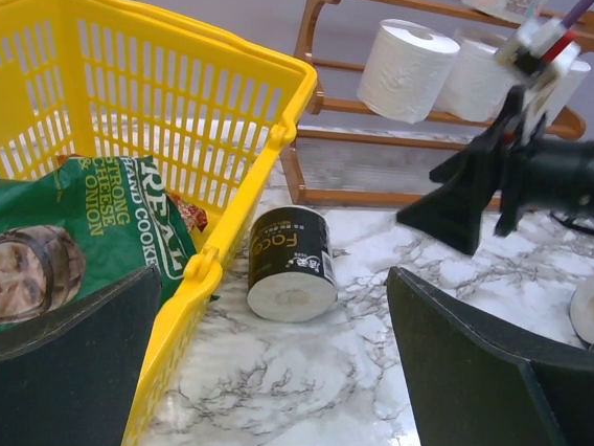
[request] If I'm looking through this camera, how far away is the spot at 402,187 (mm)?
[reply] 743 millimeters.
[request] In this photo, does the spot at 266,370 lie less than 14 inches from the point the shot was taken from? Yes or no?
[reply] No.
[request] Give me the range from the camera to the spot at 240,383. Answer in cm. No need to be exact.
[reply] 43 centimeters.
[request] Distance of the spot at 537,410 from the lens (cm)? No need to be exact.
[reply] 6 centimeters.
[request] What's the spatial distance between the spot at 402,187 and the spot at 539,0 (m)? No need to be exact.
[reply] 0.33 meters.
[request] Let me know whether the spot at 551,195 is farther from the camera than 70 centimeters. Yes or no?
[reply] No.
